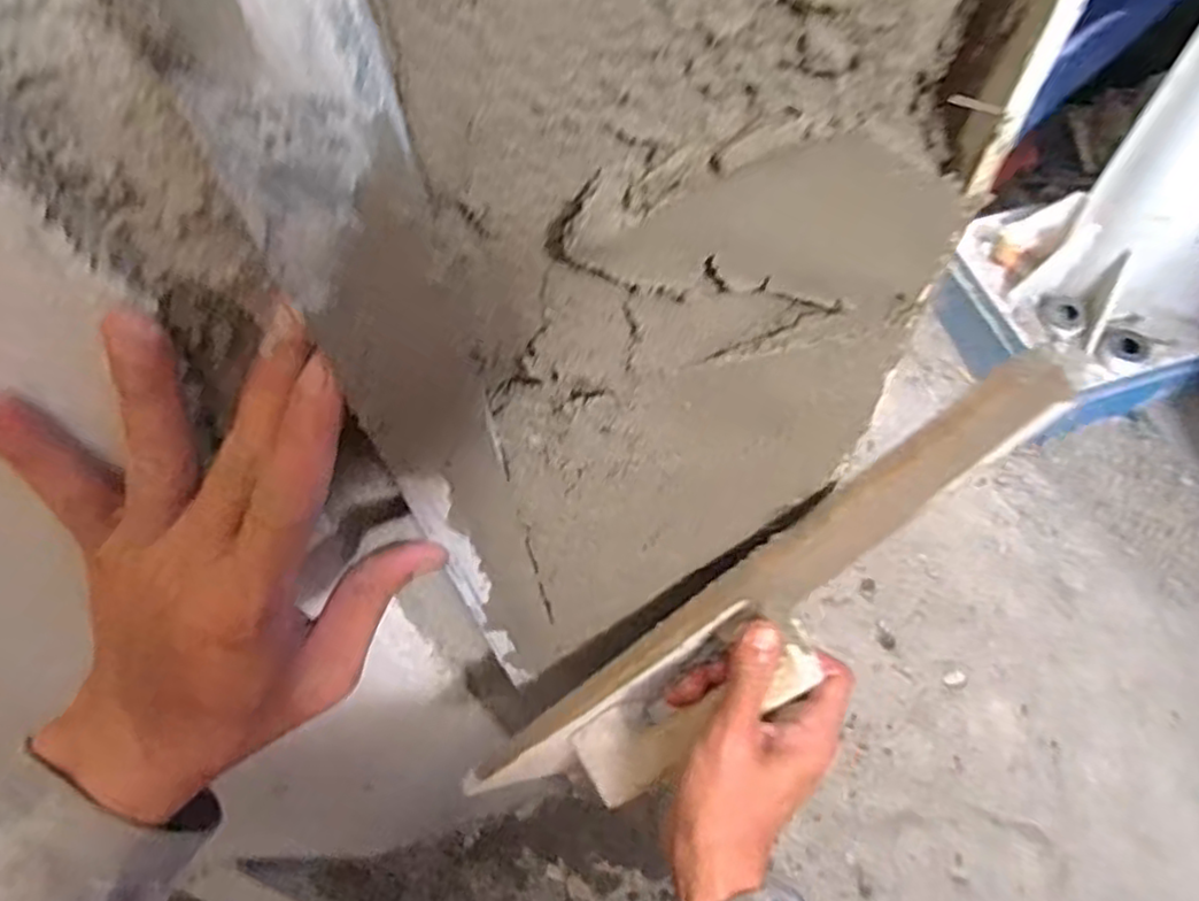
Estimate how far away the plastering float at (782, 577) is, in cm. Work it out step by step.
Opposite edges: (476, 795), (1065, 356)
Real size ≈ 41.0 cm
Size in pixels = sqrt((1065 - 476)^2 + (795 - 356)^2) = 735 px
Focal length ≈ 760 px
Depth = focal length * real size / size in pixels = 760 * 41.0 / 735 = 42.4 cm
